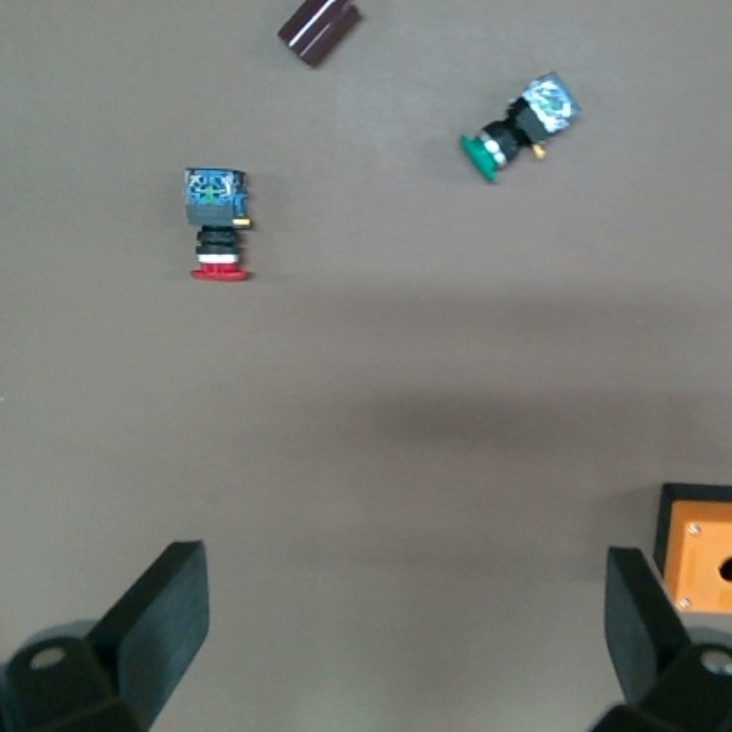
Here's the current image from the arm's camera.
Lining up with the dark maroon ribbed block — what's the left/right and up/down move for the gripper in inches? Format: JSON Use signs: + is right and up.
Answer: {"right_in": -3, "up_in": 9}
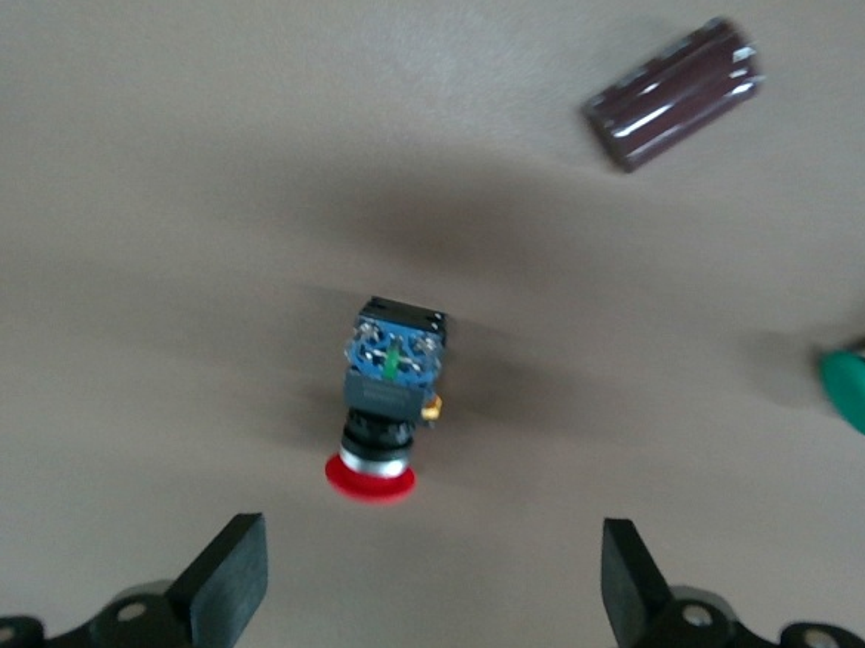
Lining up with the dark maroon ribbed block — what's the left/right and up/down move for the gripper in inches? Format: JSON Count right and up as positive.
Answer: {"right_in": 3, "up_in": 5}
